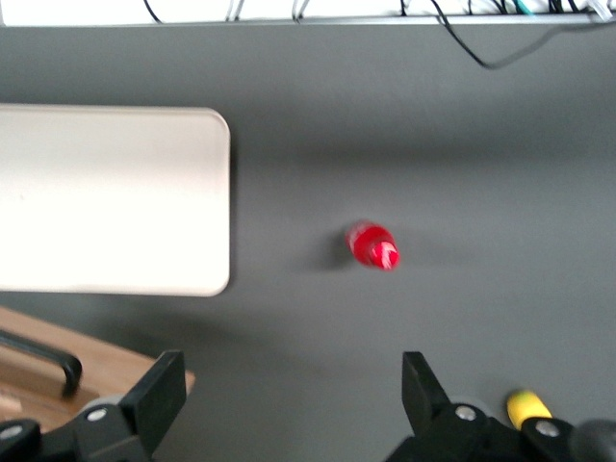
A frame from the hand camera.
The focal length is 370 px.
The spot at (x=257, y=146) sits 549 mm from the camera.
Between the yellow lemon located at (x=524, y=408) and the red bottle located at (x=374, y=246), the distance is 397 mm.
Given the red bottle located at (x=374, y=246) and the yellow lemon located at (x=524, y=408), the farther one from the lens is the yellow lemon.
Going straight from the spot at (x=235, y=177) to the spot at (x=447, y=332) covers 402 mm.
Of the two, the spot at (x=233, y=309) and the spot at (x=20, y=431), the one nearest the camera is the spot at (x=20, y=431).
